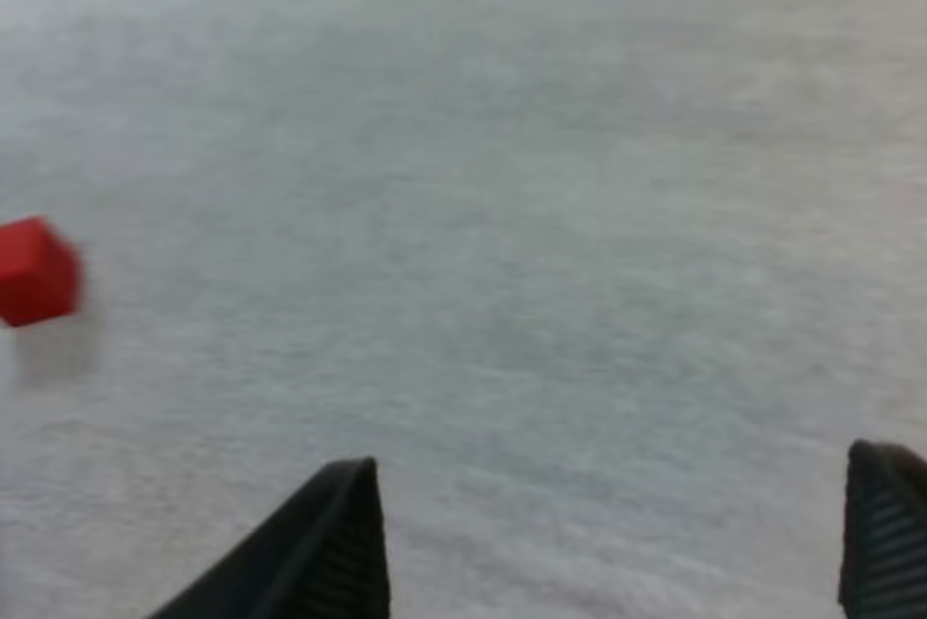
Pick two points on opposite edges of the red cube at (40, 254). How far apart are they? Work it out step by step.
True size ≈ 5.4 cm
Opposite edges: (40, 217), (40, 319)
Size in the image = 319 - 217 = 102 px
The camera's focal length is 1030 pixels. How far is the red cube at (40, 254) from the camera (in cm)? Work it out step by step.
Depth = focal length × true size / size in the image = 1030 × 5.4 / 102 = 54.5 cm
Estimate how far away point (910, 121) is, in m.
0.519
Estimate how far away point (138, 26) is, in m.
0.698
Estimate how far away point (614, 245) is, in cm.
50.8
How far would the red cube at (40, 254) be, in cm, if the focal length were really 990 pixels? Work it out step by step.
Depth = focal length × true size / size in the image = 990 × 5.4 / 102 = 52.4 cm
